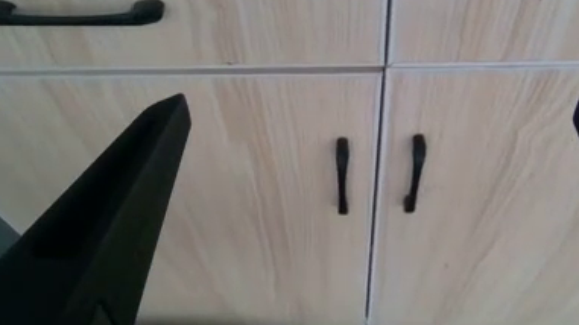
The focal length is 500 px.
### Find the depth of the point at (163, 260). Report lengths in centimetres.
76.6

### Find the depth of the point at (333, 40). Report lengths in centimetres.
38.0

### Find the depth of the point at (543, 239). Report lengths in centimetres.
66.3

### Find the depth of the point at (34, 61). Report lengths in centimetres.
41.8

